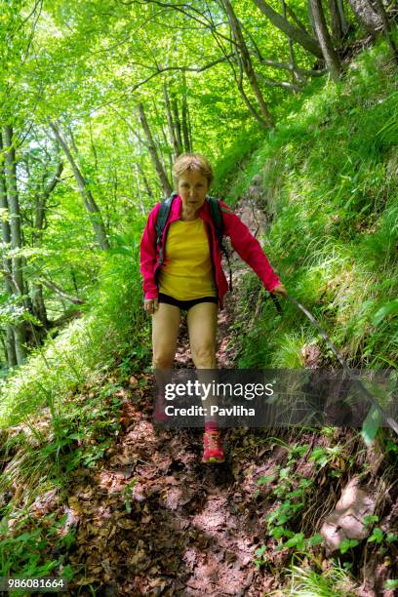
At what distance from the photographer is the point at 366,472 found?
1.94 metres

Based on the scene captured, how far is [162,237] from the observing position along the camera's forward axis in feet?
10.4

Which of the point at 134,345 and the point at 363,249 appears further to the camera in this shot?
the point at 134,345

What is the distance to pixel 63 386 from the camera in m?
4.00

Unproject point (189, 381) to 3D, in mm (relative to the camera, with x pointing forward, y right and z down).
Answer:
(3908, -96, 863)

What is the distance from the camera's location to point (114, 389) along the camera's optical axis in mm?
3781

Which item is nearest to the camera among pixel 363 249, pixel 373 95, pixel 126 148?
pixel 363 249

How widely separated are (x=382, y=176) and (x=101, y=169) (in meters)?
14.2

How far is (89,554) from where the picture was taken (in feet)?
8.03

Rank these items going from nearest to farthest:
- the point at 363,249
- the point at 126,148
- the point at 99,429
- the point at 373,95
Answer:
the point at 363,249
the point at 99,429
the point at 373,95
the point at 126,148

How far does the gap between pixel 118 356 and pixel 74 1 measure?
224 inches

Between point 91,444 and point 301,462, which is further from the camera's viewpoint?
point 91,444

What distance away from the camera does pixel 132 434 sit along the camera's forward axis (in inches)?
133

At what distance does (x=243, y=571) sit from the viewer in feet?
7.37

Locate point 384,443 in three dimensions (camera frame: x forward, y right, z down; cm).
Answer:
(192, 95, 74)

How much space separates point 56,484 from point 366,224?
3276 mm

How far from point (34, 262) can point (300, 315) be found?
31.8 ft

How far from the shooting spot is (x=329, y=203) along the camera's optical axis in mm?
3668

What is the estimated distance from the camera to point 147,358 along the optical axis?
14.2ft

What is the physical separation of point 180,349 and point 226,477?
1929 millimetres

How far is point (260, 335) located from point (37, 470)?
2267 millimetres

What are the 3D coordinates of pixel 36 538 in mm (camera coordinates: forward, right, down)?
(2506, -1078, 1595)

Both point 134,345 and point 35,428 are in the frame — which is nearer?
point 35,428
